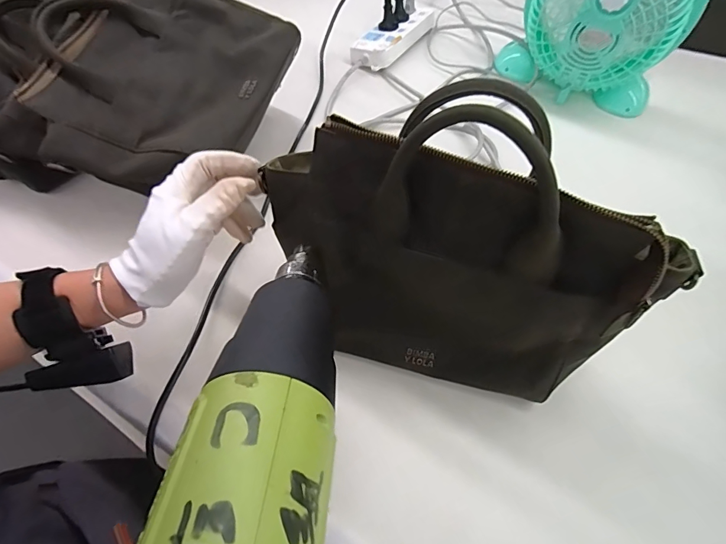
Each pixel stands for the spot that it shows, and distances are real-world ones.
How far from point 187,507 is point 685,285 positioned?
1.072 ft

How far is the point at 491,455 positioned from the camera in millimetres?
355

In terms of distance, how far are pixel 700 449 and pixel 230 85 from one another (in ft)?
1.910

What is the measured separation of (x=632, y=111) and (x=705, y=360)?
1.445 feet

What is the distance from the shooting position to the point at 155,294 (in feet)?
1.059

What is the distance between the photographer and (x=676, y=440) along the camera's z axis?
363mm

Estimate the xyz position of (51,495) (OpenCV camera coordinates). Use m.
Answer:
(-0.267, 0.191, 0.357)

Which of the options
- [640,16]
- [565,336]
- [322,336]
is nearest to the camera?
[322,336]

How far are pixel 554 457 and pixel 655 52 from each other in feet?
1.835

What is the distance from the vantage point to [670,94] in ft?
2.283

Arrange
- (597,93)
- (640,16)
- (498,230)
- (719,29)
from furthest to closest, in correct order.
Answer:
(719,29) → (597,93) → (640,16) → (498,230)

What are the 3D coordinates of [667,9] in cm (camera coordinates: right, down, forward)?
(38.2, -33.0, 52.3)

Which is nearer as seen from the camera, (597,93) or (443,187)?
(443,187)

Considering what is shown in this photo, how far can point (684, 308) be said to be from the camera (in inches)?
16.56

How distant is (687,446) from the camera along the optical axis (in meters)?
0.359

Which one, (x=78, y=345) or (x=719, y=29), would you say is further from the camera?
(x=719, y=29)

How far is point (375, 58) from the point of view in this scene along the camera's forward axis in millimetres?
677

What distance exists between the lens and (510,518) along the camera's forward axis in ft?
1.071

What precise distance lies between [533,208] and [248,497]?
0.226 m

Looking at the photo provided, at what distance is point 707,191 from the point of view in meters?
0.555

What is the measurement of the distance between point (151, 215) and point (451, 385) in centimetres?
29.3

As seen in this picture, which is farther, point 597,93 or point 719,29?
point 719,29

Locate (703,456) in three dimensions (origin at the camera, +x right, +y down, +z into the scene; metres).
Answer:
(0.290, 0.157, 0.355)
